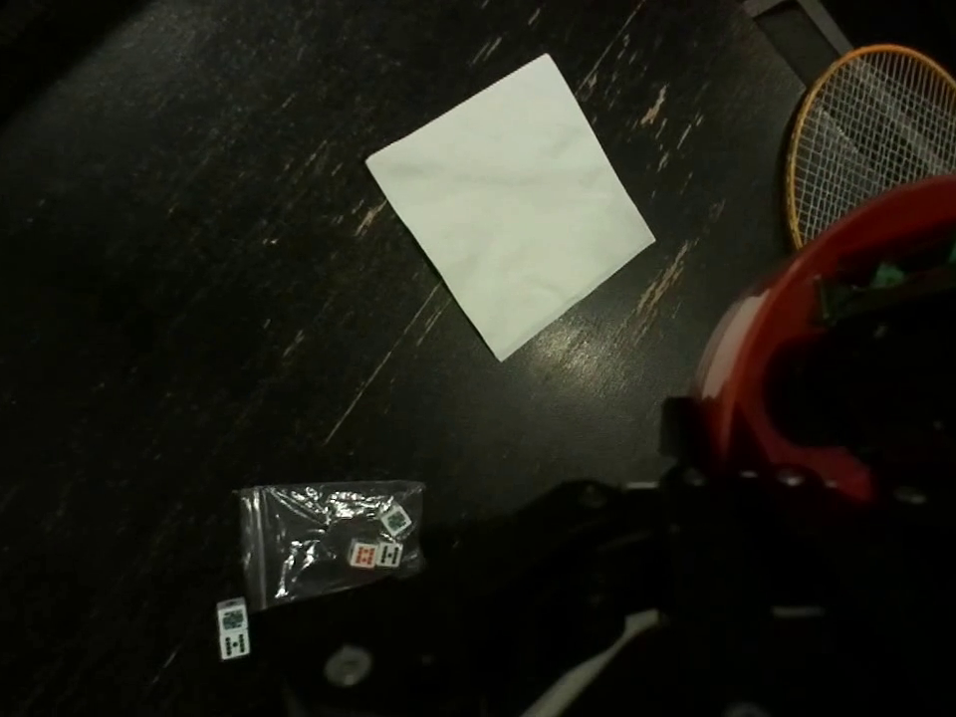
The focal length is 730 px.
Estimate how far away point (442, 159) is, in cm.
50.9
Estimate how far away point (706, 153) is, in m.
0.61
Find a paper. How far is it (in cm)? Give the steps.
Location: (498, 180)
Edge pixels: (456, 107), (574, 303)
Apparent span = √((574 − 456)² + (303 − 107)²) = 229 px
Actual span ≈ 16.4 cm
Depth = focal length × actual span / apparent span = 730 × 16.4 / 229 = 52.3 cm
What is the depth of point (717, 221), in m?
0.62
